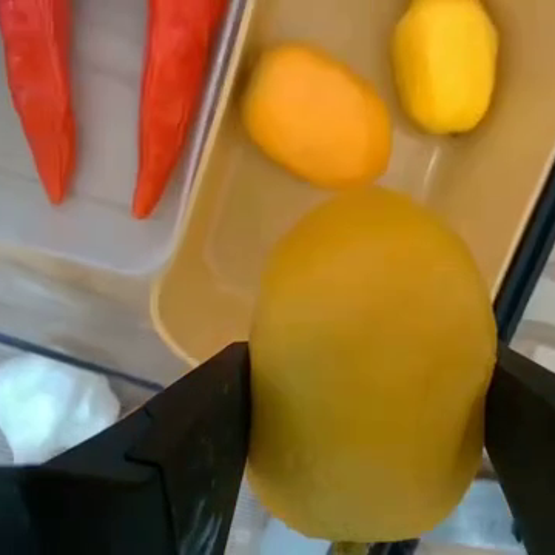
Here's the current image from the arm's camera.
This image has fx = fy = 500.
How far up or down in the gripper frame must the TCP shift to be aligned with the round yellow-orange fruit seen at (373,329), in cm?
1.7 cm up
